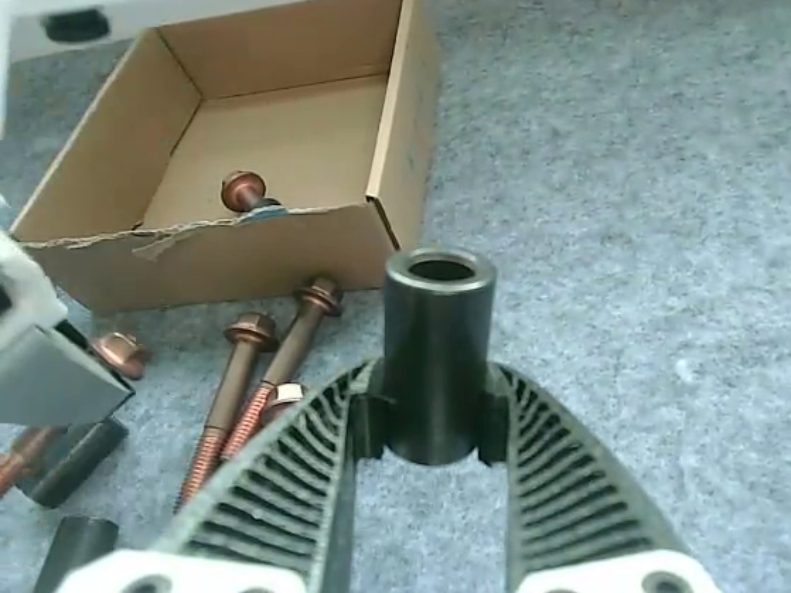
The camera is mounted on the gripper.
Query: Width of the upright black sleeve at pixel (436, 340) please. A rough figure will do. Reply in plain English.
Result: I'd estimate 17 mm.
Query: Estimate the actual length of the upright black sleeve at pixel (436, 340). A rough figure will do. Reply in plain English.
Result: Approximately 38 mm.
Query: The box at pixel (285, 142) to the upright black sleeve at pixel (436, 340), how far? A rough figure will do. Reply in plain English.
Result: About 262 mm.
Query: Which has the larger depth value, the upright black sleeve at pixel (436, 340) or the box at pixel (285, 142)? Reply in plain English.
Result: The box is the farther one.
